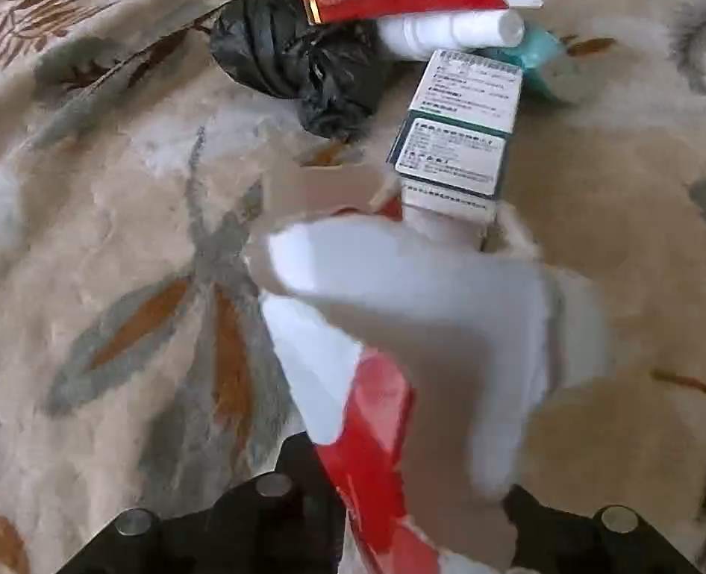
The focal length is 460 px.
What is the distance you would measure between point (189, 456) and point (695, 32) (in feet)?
1.216

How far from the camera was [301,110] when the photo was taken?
0.173m

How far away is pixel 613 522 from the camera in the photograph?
0.219 feet

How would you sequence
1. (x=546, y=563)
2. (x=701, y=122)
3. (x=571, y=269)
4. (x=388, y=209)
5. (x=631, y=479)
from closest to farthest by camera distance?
(x=546, y=563)
(x=388, y=209)
(x=631, y=479)
(x=571, y=269)
(x=701, y=122)

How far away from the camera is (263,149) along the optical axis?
0.175 meters

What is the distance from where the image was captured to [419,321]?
57 millimetres

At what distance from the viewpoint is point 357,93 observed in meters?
0.161

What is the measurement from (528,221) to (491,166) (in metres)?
0.038

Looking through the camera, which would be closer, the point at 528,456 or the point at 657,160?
the point at 528,456

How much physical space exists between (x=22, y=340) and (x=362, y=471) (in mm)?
155

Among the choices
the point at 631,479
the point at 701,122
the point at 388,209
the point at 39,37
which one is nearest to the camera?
the point at 388,209

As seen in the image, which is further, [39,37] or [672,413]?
[39,37]

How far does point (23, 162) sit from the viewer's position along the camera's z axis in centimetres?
17.0

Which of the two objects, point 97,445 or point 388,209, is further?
point 97,445

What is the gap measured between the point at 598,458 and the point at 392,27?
0.538 feet

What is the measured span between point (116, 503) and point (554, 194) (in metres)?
0.186

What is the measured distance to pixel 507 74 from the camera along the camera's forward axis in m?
0.145

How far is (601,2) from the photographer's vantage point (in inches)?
8.91

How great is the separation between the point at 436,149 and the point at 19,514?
7.38 inches

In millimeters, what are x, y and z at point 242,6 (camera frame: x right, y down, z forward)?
(-47, -115, 161)

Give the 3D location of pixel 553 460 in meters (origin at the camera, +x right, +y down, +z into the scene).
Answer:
(0.056, 0.050, 0.115)

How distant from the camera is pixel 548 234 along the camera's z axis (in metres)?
0.152

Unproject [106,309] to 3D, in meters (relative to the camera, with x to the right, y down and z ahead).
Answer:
(-0.089, 0.008, 0.149)
